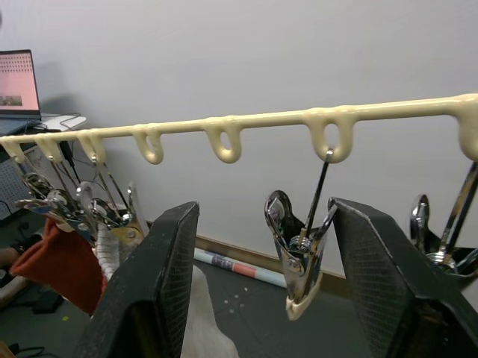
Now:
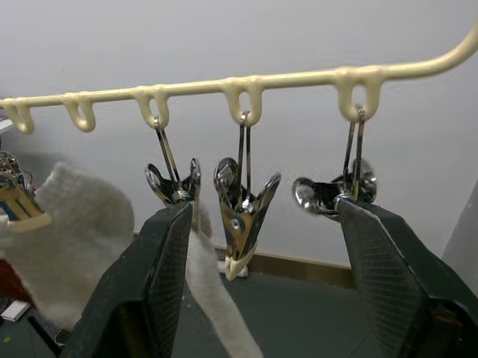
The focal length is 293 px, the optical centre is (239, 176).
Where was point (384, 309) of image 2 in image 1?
on the gripper
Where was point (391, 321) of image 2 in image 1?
on the gripper
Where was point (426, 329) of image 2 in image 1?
on the gripper
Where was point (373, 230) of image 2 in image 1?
on the gripper
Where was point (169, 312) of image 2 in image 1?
on the gripper
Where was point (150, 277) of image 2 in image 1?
on the gripper
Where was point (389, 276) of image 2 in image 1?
on the gripper
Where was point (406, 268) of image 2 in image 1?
on the gripper
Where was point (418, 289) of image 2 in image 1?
on the gripper
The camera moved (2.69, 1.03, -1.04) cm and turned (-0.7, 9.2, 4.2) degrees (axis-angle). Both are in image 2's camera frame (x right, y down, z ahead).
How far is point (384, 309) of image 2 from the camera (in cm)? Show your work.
Same point in image 1: it moves with the camera, so can't triangulate
Estimated depth: about 7.3 cm
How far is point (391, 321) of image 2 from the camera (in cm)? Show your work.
Same point in image 1: it moves with the camera, so can't triangulate
Estimated depth: about 7.0 cm
